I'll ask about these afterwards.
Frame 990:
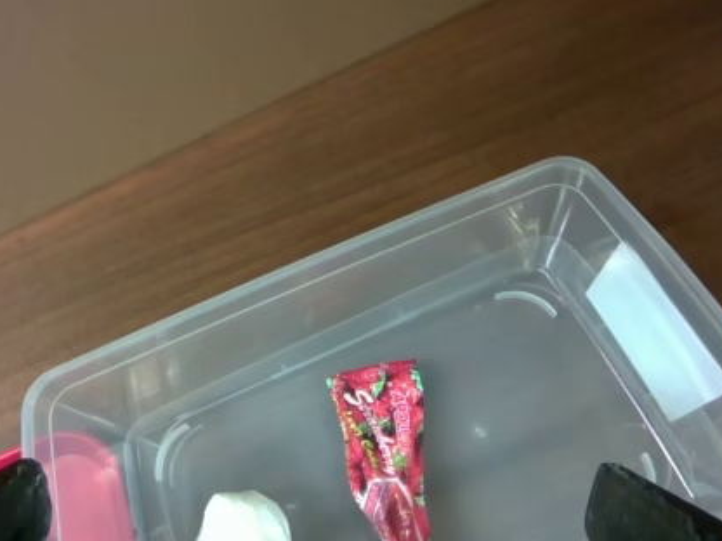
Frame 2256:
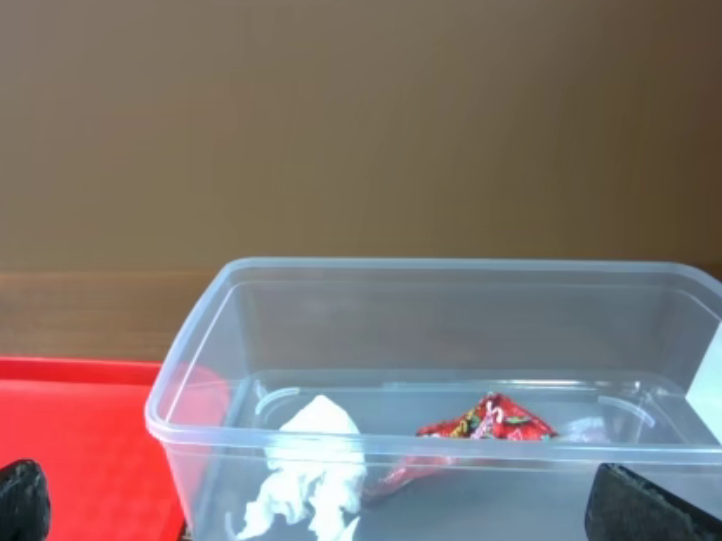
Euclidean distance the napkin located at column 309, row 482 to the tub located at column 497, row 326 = 0.19 meters
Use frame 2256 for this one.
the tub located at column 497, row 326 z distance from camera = 0.40 meters
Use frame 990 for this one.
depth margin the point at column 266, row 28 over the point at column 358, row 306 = 0.08 meters
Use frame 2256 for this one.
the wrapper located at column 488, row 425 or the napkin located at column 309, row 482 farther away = the wrapper
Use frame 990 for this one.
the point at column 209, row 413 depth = 0.36 meters
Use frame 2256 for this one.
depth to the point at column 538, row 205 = 0.62 meters
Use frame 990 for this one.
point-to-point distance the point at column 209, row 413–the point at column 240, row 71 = 0.26 meters
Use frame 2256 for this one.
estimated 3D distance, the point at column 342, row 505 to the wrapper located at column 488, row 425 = 0.12 meters
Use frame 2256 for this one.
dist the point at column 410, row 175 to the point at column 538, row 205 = 0.14 meters
